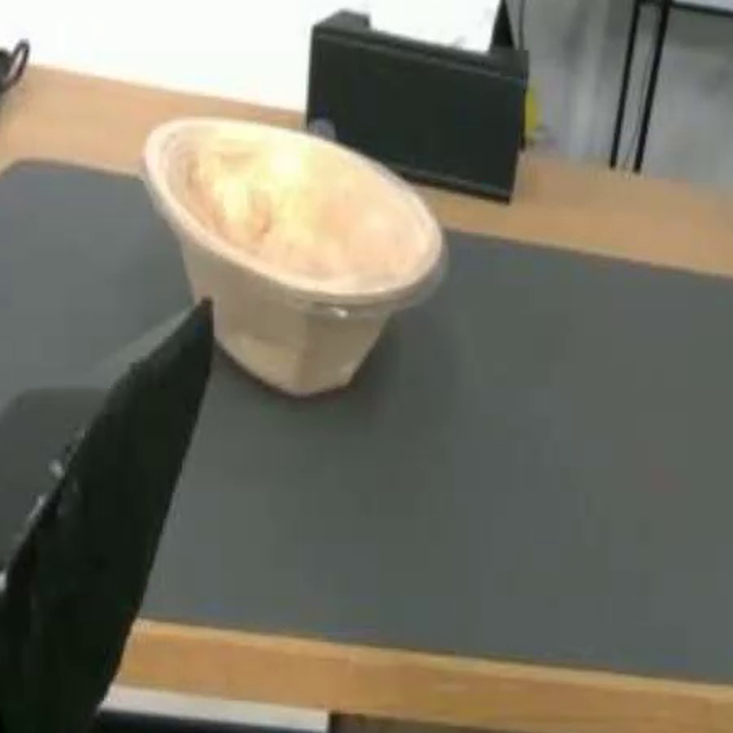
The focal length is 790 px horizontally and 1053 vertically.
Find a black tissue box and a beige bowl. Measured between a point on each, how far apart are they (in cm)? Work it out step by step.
Black tissue box: pixel (436, 111), depth: about 72.5 cm
Beige bowl: pixel (306, 241), depth: about 49.4 cm
Difference across the image: about 13.7 cm
Depth difference = 72.5 - 49.4 = 23.1 cm
Distance = sqrt(difference across the image^2 + depth difference^2) = sqrt(13.7^2 + 23.1^2) = 26.9 cm
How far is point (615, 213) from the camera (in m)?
0.777
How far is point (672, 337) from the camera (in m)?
0.555
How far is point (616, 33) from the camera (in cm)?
334.1
